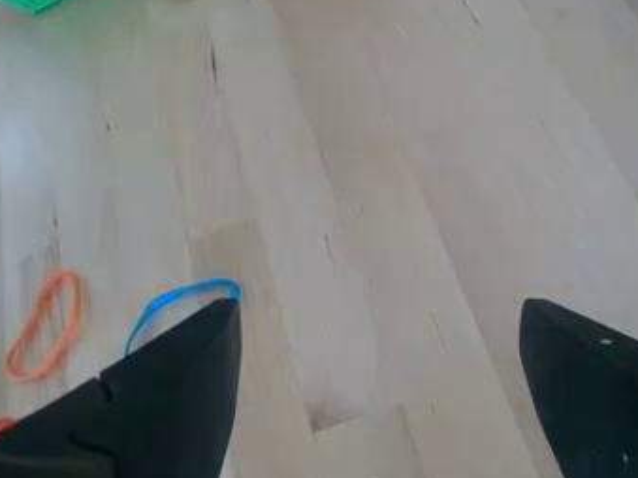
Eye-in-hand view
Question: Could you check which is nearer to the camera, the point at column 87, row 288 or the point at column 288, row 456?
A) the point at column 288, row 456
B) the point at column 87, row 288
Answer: A)

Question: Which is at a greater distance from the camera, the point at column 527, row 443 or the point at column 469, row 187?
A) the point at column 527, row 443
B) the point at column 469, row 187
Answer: B)

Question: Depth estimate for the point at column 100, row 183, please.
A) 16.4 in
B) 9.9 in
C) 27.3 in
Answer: A)

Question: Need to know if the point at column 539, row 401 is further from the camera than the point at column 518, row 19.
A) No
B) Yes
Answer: A)

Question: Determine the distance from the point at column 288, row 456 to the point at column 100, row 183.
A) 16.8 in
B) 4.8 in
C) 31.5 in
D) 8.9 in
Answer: D)

